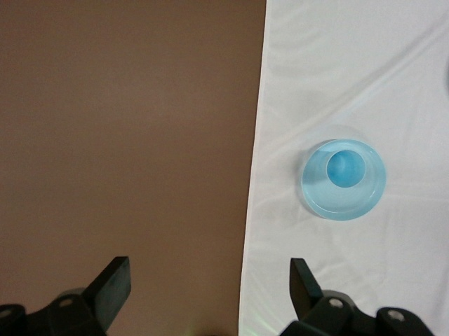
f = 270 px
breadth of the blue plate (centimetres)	18.6
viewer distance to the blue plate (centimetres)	58.4
